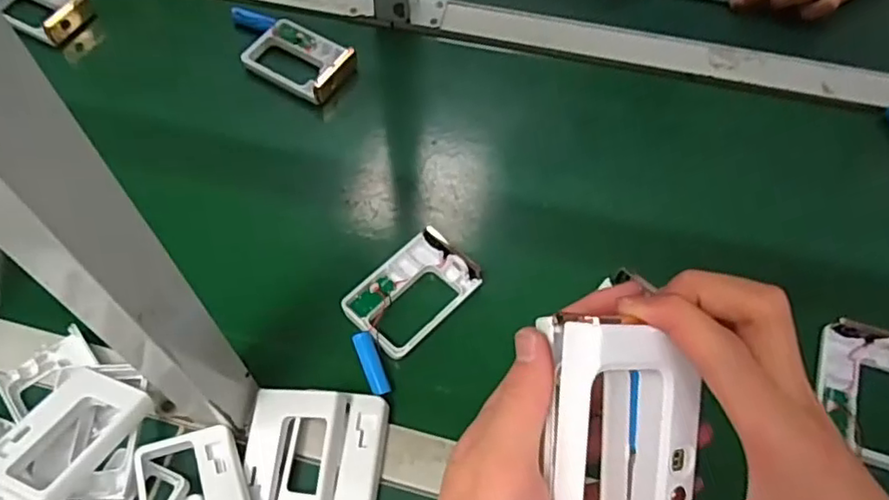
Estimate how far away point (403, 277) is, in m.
0.49
